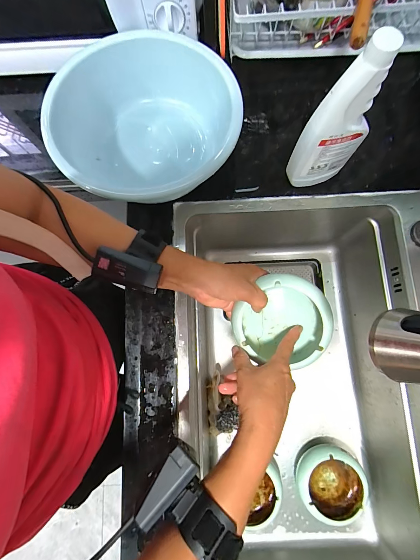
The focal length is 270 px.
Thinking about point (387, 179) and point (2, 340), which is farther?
point (387, 179)

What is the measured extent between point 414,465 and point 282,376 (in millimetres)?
370

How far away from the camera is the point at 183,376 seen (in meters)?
0.417

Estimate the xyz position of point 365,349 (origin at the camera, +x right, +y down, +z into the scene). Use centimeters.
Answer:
(32.5, 14.4, 56.0)

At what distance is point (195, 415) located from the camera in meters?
0.426

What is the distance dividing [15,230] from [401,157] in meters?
0.599

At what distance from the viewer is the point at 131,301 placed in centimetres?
43.2

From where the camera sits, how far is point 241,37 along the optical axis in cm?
47.9

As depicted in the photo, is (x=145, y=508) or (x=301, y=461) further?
(x=301, y=461)

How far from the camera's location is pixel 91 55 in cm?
42.3

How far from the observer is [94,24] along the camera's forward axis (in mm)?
531

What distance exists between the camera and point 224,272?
0.333 metres

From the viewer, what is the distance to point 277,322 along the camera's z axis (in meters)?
0.388

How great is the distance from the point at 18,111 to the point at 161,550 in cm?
77.5

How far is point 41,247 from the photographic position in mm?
279

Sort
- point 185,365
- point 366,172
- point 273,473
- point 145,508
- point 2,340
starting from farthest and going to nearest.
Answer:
point 273,473
point 366,172
point 185,365
point 145,508
point 2,340

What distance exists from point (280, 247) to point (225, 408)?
0.383m

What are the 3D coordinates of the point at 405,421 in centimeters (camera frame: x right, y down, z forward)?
(33.6, 24.3, 45.9)

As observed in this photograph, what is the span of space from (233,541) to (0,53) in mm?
761

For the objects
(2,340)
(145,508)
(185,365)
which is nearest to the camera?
(2,340)

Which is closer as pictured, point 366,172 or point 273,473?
point 366,172

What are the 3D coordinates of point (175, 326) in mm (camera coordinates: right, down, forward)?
(-56, 75, 430)

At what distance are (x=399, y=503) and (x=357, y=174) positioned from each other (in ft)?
1.991
